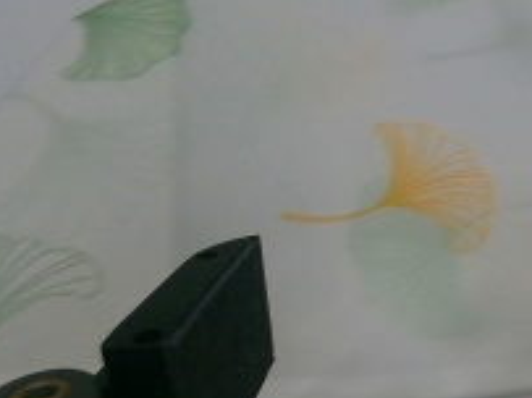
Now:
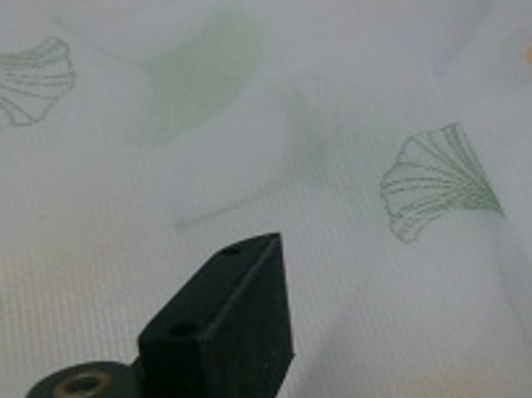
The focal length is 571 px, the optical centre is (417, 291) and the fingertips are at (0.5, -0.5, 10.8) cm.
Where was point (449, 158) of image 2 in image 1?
out of view
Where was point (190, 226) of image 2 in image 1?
[433, 60]
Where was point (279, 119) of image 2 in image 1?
[493, 11]
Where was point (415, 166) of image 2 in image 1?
out of view
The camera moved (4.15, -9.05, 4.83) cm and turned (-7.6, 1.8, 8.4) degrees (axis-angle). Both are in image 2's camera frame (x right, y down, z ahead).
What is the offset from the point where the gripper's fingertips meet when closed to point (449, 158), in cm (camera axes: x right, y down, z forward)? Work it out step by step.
In image 1: out of view, so can't triangulate
Depth by eye ≈ 14.8 cm
Right of the camera = (x − centre x) × depth / focal length = (449 − 417) × 14.8 / 571 = 0.8 cm
Down from the camera = (y − centre y) × depth / focal length = (158 − 291) × 14.8 / 571 = -3.4 cm
From the fingertips = (right, down, depth) − fingertips = (0.8, -3.4, 14.8) − (0.5, -0.5, 10.8) = (0.3, -2.9, 4.0) cm
Is that point where the fingertips would close? no
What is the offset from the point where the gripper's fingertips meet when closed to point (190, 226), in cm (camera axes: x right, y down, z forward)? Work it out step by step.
In image 1: (433, 60)
Lens distortion: small
Corrected for the turn = (433, 60) rotated by (7.6, -1.8, -8.4) degrees = (374, -32)
Disparity in y = -32 − 226 = -258 px
Pixels from centre = -32 − 291 = -323 px
Depth = (focal length × move down − pixels from centre × move ahead) / disparity = (571 × (-9.05) − (-323) × 4.83) / (-258) = (-5167.55 − (-1560.09)) / (-258) = -3607.46 / (-258) = 14.0 cm
Right of the camera = (x − centre x) × depth / focal length = (190 − 417) × 14.0 / 571 = -5.6 cm
Down from the camera = (y − centre y) × depth / focal length = (226 − 291) × 14.0 / 571 = -1.6 cm
From the fingertips = (right, down, depth) − fingertips = (-5.6, -1.6, 14.0) − (0.5, -0.5, 10.8) = (-6.1, -1.1, 3.2) cm
Is that point where the fingertips would close? no
